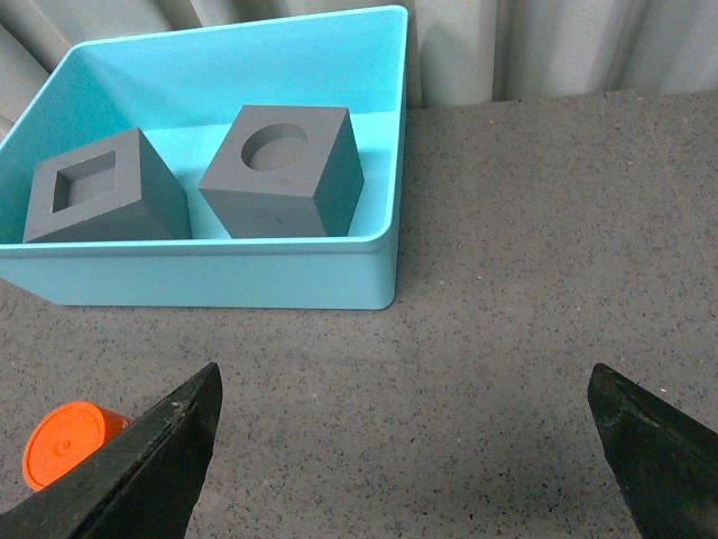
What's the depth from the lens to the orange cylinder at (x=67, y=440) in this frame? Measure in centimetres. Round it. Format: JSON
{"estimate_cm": 23}
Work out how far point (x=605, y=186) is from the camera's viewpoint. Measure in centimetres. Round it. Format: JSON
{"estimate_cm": 36}
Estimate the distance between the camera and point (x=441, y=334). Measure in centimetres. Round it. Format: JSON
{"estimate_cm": 31}
